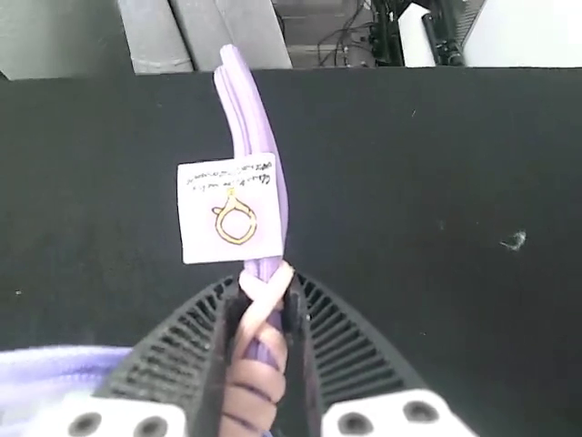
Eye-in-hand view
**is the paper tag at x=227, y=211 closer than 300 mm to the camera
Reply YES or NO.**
YES

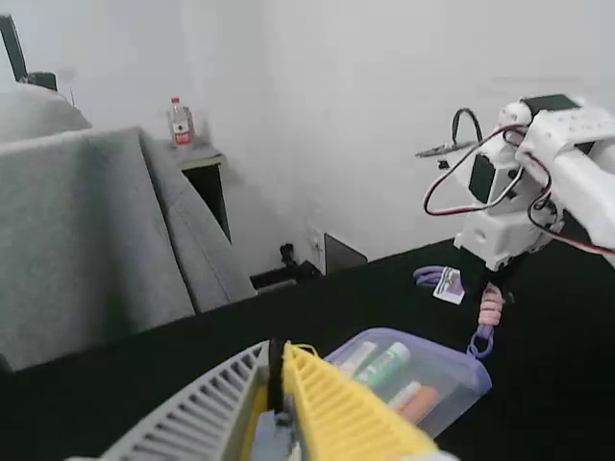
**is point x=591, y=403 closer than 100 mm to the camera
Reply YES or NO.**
NO

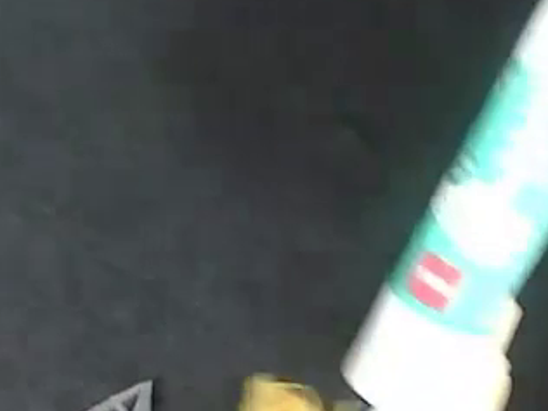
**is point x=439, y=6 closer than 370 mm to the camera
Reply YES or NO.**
YES

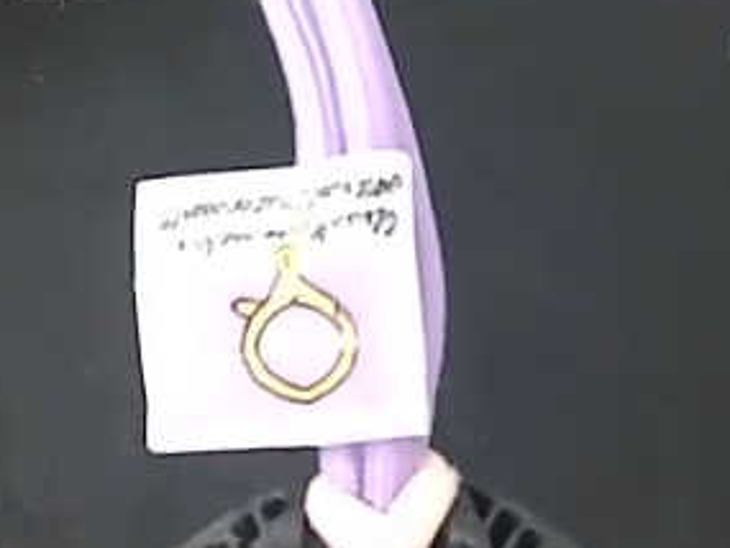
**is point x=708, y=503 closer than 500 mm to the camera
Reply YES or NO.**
YES

